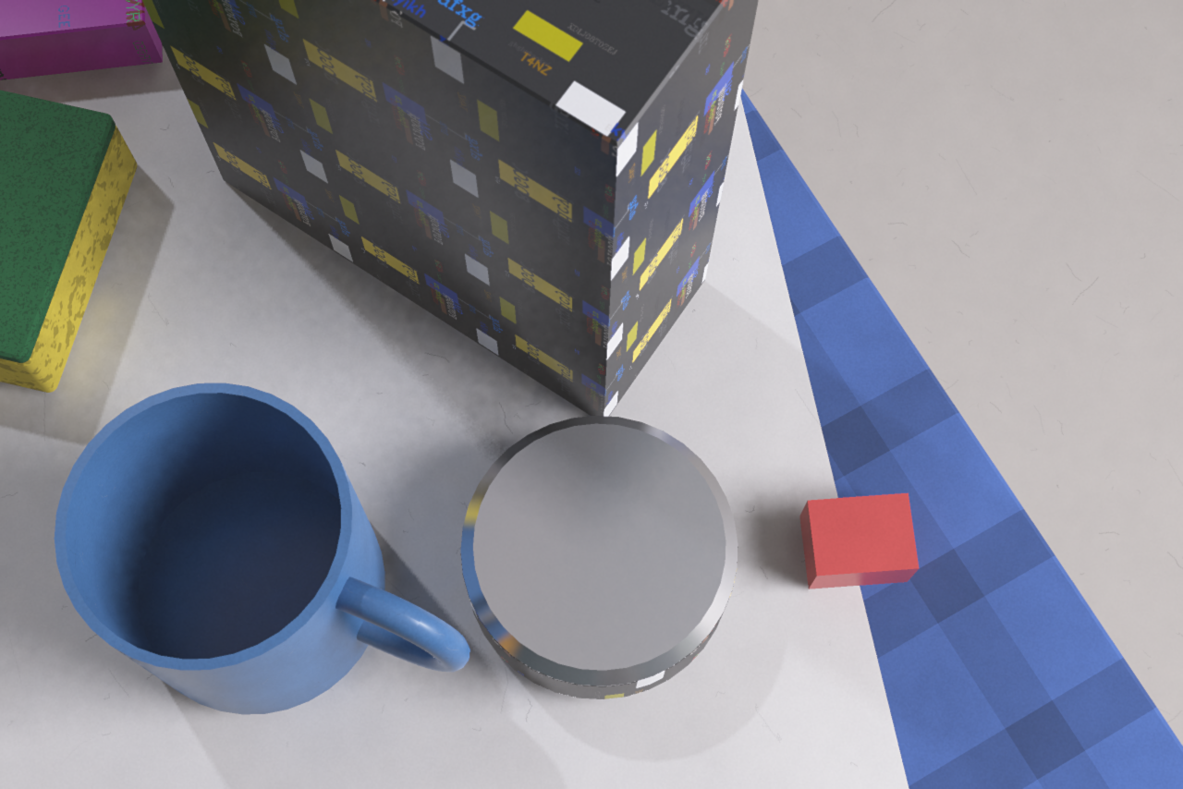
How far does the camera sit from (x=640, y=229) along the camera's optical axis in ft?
1.418

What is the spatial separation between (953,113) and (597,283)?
1.147m

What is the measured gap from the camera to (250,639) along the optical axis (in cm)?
52.4

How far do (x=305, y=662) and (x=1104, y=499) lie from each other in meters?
1.058

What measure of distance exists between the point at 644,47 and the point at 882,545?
21.0cm

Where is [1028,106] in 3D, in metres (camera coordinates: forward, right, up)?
(1.520, 0.401, 0.265)

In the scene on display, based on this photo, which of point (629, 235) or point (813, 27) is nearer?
point (629, 235)

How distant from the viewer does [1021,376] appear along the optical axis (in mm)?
1435

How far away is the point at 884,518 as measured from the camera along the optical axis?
0.522m

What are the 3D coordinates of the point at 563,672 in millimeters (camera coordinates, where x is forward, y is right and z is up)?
(492, -8, -83)

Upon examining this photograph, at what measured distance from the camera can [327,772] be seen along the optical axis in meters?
0.515

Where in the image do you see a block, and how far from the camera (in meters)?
(859, 540), 0.520 meters

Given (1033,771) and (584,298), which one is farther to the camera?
(1033,771)

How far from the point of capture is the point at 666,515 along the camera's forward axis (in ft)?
1.661

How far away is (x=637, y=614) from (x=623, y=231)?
0.134 m

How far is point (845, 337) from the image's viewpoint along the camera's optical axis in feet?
1.848

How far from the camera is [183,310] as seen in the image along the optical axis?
0.564m
